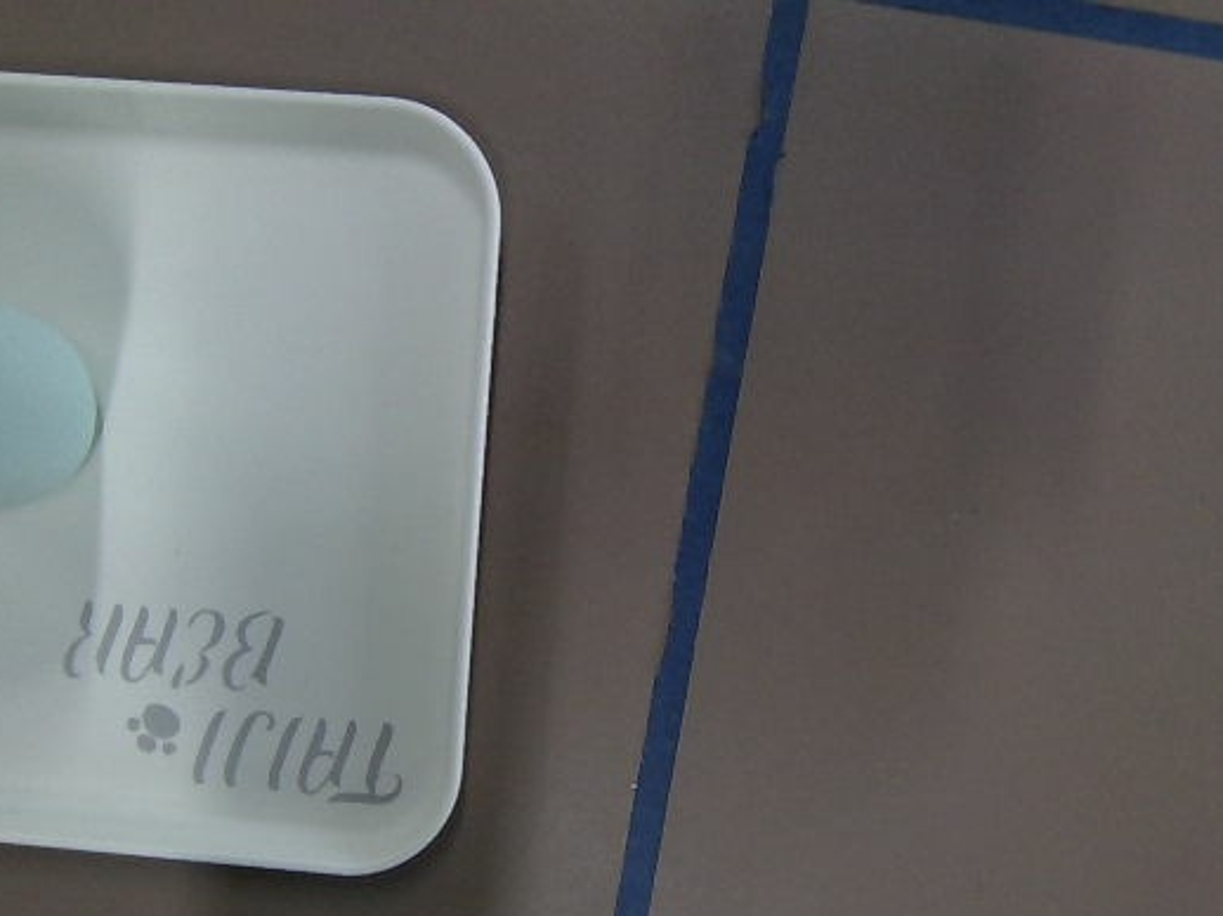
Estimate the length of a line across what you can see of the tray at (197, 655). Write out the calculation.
True size ≈ 22.6 cm
Edges: (150, 853), (198, 88)
Size in the image = √((198 - 150)² + (853 - 88)²) = 767 px
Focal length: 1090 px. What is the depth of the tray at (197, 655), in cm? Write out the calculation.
Distance from the camera = focal length × true size / size in the image = 1090 × 22.6 / 767 = 32.1 cm
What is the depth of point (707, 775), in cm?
32.7
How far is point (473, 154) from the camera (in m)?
0.312
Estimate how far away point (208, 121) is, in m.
0.316
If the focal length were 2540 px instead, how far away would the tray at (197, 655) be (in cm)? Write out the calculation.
Distance from the camera = focal length × true size / size in the image = 2540 × 22.6 / 767 = 74.8 cm
